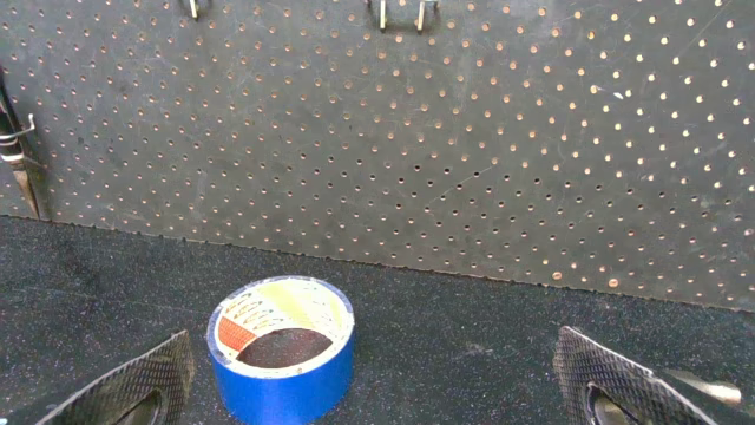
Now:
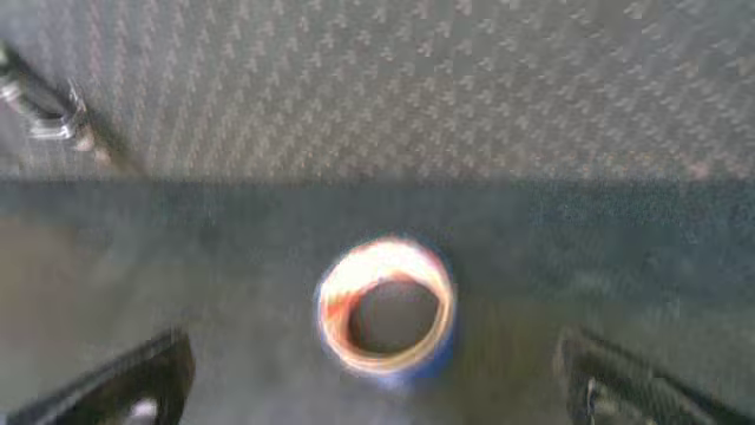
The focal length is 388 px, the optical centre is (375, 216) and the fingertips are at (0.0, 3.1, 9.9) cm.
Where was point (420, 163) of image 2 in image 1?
[339, 238]
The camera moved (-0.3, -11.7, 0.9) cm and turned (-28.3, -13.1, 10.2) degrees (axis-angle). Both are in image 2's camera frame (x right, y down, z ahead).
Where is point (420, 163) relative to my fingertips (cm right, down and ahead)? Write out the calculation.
In image 1: (339, 238)
Lens distortion: small
With the camera's turn undone = (339, 238) rotated by (28.3, 13.1, -10.2) degrees = (417, 33)
Disparity in y = 33 - 163 = -130 px
Pixels from centre = 33 - 216 = -183 px
Depth = (focal length * move down - pixels from centre * move ahead) / disparity = (388 * (-11.7) - (-183) * 0.9) / (-130) = (-4539.6 - (-164.7)) / (-130) = -4374.9 / (-130) = 33.7 cm
Right of the camera = (x - centre x) * depth / focal length = (420 - 375) * 33.7 / 388 = 3.9 cm
Down from the camera = (y - centre y) * depth / focal length = (163 - 216) * 33.7 / 388 = -4.6 cm
From the fingertips = (right, down, depth) - fingertips = (3.9, -4.6, 33.7) - (0.0, 3.1, 9.9) = (3.9, -7.7, 23.8) cm
Between the fingers? no
